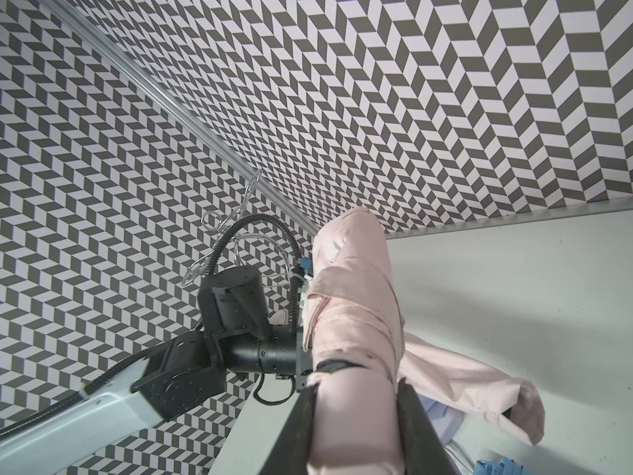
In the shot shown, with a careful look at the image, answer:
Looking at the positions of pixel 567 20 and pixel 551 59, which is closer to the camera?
pixel 567 20

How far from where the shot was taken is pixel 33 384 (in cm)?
57.3

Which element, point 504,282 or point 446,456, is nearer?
point 446,456

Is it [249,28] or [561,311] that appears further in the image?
[249,28]

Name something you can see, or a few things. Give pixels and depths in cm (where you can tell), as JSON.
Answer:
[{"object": "pink umbrella", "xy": [353, 312]}, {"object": "limp pink sleeve", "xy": [476, 378], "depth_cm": 23.6}]

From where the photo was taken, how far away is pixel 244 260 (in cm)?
86.3

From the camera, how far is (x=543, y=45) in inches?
10.80

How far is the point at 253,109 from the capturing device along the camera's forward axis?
1.975ft

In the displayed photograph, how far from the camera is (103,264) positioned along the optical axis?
643 mm

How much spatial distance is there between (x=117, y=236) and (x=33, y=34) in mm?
410

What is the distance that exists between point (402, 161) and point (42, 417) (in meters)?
0.578

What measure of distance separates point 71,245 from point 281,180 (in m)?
0.495

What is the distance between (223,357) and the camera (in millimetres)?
313

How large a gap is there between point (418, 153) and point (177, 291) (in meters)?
0.663

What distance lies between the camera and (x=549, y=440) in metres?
0.251

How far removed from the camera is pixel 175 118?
0.746m

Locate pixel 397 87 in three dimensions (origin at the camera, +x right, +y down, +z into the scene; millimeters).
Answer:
(123, -209, 395)

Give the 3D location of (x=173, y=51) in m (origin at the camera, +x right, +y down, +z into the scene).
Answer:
(-0.294, -0.360, 0.588)
